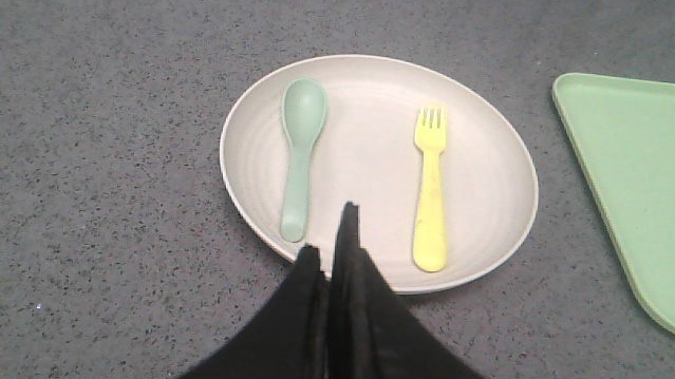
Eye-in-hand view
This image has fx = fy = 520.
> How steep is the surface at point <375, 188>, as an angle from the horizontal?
1 degree.
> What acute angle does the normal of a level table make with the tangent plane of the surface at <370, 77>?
43 degrees.
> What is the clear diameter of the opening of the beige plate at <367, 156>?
21.4 centimetres.
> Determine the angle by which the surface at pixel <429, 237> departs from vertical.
78 degrees.
